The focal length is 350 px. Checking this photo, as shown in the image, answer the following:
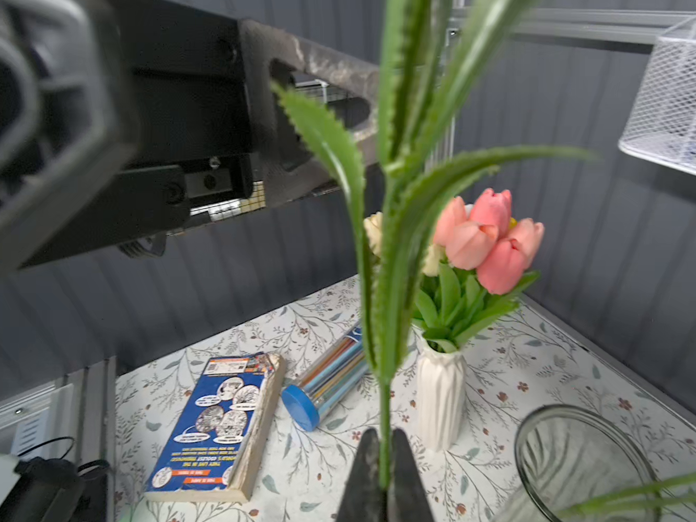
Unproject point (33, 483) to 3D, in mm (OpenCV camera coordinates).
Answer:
(-292, 195, 376)

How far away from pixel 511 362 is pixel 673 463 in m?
0.231

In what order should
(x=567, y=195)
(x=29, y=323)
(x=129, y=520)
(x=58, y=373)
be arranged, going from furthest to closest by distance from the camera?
(x=58, y=373)
(x=29, y=323)
(x=567, y=195)
(x=129, y=520)

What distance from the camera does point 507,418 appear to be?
0.502m

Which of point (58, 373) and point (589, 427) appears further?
point (58, 373)

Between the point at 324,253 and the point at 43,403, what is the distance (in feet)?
1.692

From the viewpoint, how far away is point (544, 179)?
571mm

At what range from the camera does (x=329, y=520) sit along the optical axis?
0.440 metres

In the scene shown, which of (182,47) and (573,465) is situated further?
(573,465)

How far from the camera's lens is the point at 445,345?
0.367 meters

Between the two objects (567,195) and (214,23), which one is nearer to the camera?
(214,23)

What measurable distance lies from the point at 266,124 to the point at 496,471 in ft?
1.627

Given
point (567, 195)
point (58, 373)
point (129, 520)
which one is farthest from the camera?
point (58, 373)

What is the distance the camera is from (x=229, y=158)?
153mm

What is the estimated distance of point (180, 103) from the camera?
125 mm

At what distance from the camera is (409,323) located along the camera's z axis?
85 mm

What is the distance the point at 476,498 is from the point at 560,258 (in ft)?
1.306

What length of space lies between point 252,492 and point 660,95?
640 millimetres

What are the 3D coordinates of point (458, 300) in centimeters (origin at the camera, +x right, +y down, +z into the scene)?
(10.9, 3.5, 33.3)

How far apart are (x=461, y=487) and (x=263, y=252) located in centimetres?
50.5

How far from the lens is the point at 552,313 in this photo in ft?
2.109

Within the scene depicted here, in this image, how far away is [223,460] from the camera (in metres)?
0.486

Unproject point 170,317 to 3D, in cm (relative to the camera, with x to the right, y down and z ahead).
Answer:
(-32.5, 9.6, 70.4)
